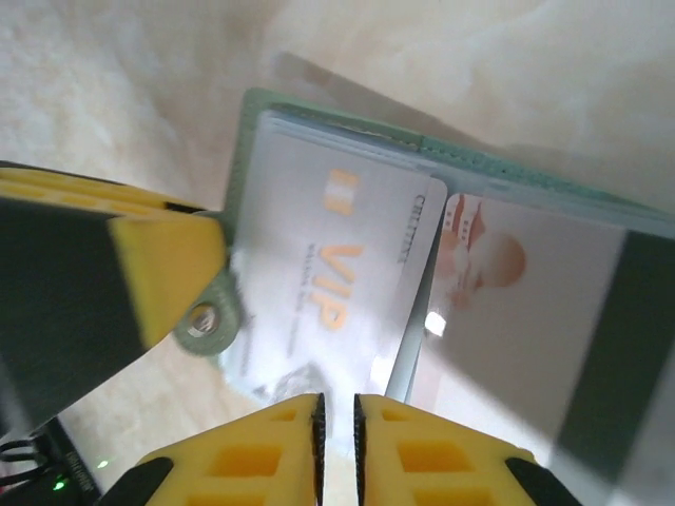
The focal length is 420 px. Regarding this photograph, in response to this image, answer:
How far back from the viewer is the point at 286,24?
0.444ft

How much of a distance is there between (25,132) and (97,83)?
13.9 centimetres

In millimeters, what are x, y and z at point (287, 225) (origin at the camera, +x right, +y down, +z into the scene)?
(-15, -10, 122)

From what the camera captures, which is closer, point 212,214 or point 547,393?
point 547,393

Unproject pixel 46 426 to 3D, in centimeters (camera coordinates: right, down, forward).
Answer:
(-26.6, 15.5, 37.6)

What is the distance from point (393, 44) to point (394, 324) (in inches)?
2.97

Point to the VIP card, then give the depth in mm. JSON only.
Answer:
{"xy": [338, 274], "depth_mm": 114}

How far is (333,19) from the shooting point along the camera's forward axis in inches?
4.85

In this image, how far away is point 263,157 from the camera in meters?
0.124

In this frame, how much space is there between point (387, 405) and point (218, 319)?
0.237 ft

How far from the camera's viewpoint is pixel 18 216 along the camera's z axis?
85 mm

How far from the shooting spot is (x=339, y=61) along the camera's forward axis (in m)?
0.124

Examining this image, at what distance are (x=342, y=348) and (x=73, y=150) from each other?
24.3cm

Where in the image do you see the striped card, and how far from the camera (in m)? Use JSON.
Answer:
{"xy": [526, 316], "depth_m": 0.087}

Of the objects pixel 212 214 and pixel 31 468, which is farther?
pixel 31 468

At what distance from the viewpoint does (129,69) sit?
0.666ft

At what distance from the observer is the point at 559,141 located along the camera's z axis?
91 mm

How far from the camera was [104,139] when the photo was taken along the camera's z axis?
0.232 meters

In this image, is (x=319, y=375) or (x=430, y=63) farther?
(x=319, y=375)
